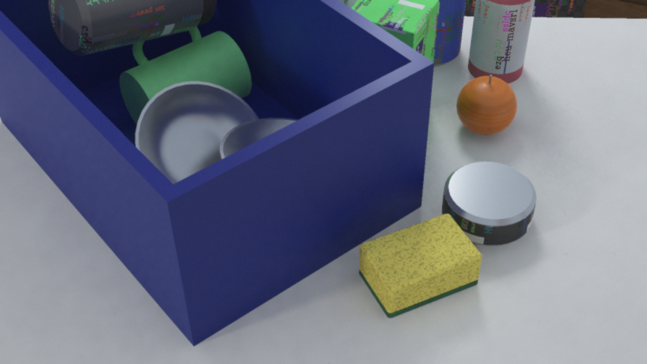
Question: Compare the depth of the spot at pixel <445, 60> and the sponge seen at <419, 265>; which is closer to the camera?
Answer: the sponge seen at <419, 265>

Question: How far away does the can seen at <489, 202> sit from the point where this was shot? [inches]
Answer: around 32.4 inches

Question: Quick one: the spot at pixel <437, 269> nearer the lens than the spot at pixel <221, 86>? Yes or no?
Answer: yes

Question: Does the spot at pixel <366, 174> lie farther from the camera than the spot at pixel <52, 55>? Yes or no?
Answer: no

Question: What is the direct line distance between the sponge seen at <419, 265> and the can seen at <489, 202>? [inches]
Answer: around 4.2 inches

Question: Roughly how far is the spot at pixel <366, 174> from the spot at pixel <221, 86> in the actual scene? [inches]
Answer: around 8.9 inches

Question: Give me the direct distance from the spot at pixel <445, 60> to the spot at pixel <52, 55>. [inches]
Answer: around 17.0 inches

